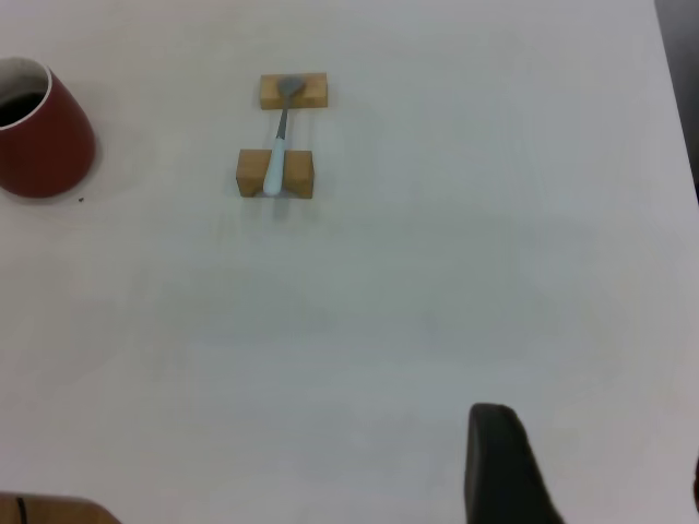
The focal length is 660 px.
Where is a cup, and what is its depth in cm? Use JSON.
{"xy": [47, 147], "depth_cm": 54.2}
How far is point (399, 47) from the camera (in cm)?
66.1
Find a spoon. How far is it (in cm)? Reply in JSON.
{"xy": [279, 153], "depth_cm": 54.8}
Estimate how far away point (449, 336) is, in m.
0.506
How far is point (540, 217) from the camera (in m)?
0.557
